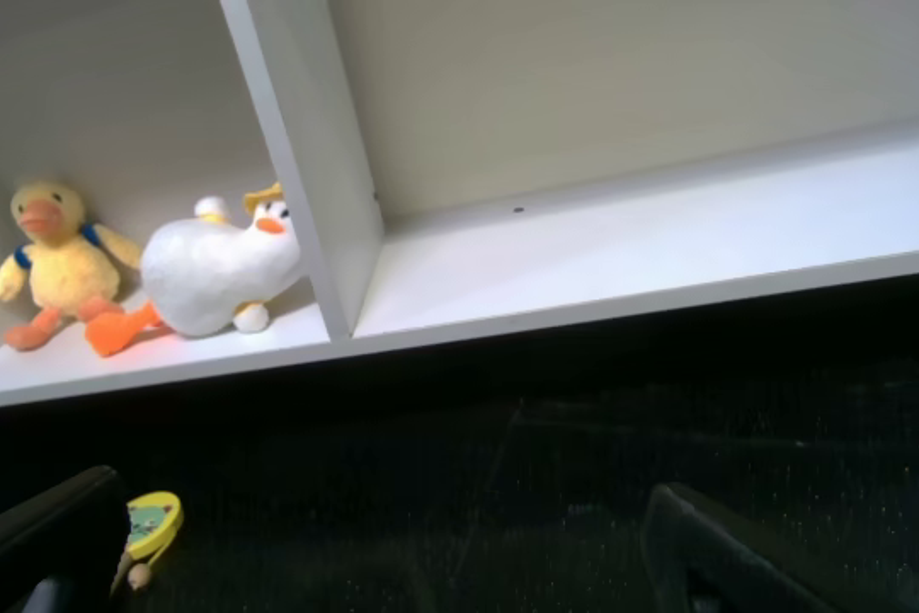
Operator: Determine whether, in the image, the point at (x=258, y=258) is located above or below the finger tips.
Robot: above
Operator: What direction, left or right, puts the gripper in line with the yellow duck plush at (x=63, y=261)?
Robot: left
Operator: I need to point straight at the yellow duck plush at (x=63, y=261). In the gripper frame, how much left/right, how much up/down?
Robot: left by 26.6 cm, down by 9.9 cm
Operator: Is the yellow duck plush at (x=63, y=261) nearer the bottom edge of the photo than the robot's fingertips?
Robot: no
